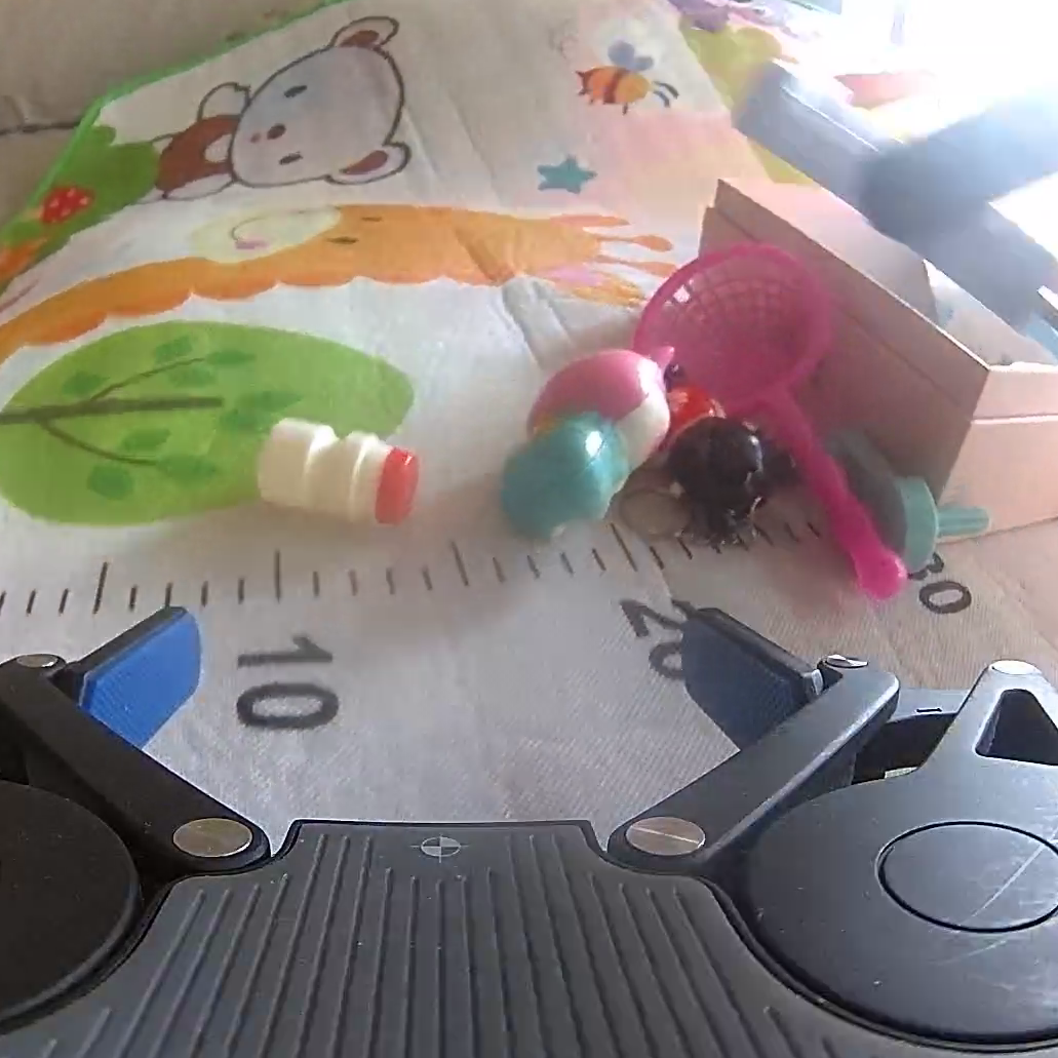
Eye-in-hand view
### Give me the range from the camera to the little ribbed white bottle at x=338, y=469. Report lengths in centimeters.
Depth: 20.9 centimeters.

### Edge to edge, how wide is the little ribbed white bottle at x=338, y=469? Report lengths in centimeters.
About 2.3 centimeters.

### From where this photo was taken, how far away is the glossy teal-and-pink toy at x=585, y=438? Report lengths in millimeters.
The camera is 204 millimeters from the glossy teal-and-pink toy at x=585, y=438.

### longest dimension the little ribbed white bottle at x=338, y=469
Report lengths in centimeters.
I'd guess 4.6 centimeters.

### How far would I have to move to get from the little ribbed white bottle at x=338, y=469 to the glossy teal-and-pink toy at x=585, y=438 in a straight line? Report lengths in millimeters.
That's roughly 68 millimeters.

